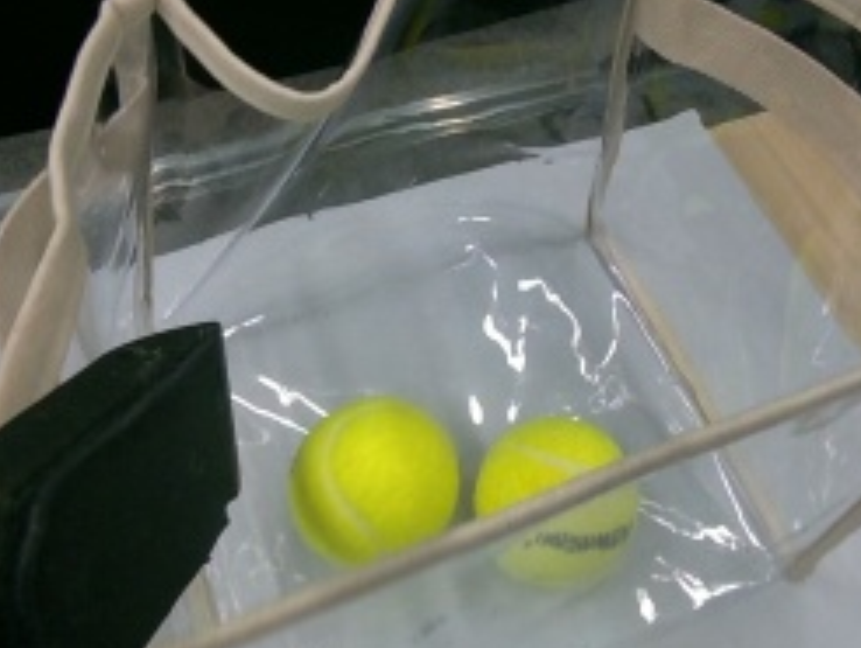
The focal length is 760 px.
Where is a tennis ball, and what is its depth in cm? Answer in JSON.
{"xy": [376, 471], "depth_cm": 28.6}
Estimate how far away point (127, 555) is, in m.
0.066
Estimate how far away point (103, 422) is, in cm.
6.4
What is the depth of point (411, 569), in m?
0.125
